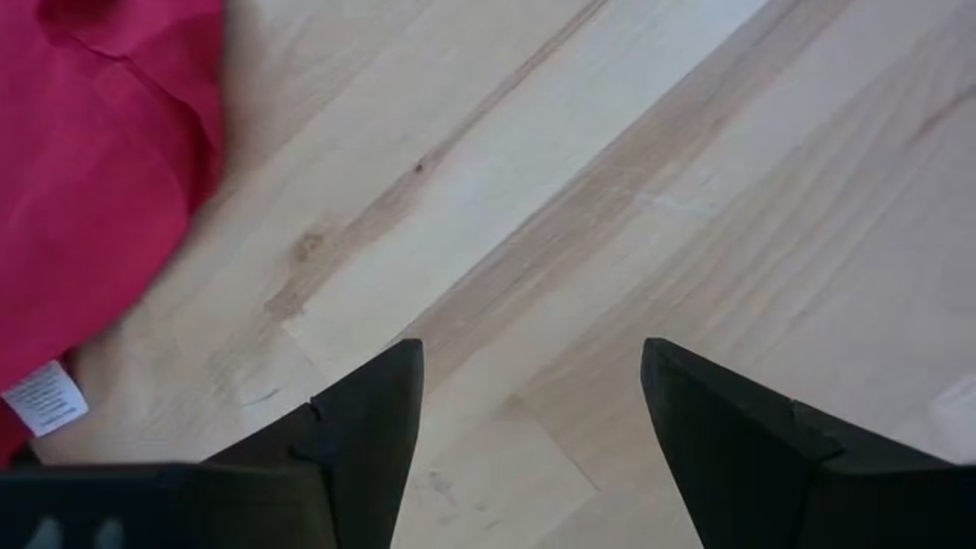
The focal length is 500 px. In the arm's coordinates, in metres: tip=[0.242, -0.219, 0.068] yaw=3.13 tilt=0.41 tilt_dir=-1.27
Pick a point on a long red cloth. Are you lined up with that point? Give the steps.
Long red cloth: pixel (92, 170)
Going straight down, the gripper lands at: (548, 337)
Offset right in the picture ≈ -0.195 m
Offset up in the picture ≈ 0.071 m
Picture right, in the arm's axes = (cos(yaw), sin(yaw)) = (cos(3.13), sin(3.13)) = (-1.000, 0.012)
Picture up, in the arm's axes = (-sin(yaw), cos(yaw)) = (-0.012, -1.000)
Move = offset right × picture right + offset up × picture up = -0.195 × (-1.000, 0.012) + 0.071 × (-0.012, -1.000) = (0.194, -0.073) m
Goal = tip + move = (0.242, -0.219) + (0.194, -0.073) = (0.436, -0.292) m
Length of the move = √(0.194² + (-0.073)²) = 0.207 m
Lined up (within 0.02 m)? 0.207 ≥ 0.02, so no
